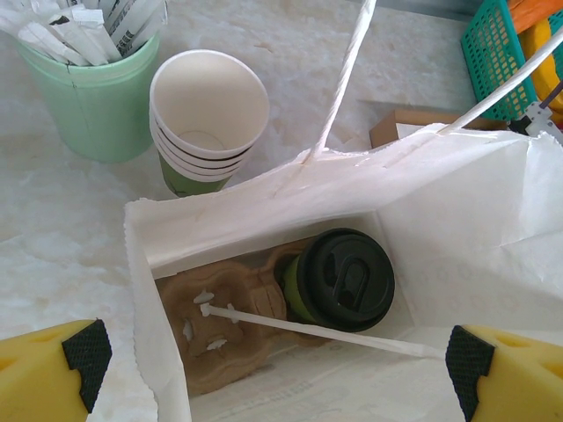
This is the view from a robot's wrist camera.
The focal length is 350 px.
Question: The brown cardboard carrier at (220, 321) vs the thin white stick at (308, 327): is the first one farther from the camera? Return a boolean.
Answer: true

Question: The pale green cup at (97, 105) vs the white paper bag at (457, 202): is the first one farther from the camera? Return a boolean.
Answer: true

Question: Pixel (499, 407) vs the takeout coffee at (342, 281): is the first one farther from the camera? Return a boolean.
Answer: false

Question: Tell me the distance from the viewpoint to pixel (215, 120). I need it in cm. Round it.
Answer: 34

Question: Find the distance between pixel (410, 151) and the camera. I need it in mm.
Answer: 185

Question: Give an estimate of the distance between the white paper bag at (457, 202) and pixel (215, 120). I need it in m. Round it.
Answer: 0.23

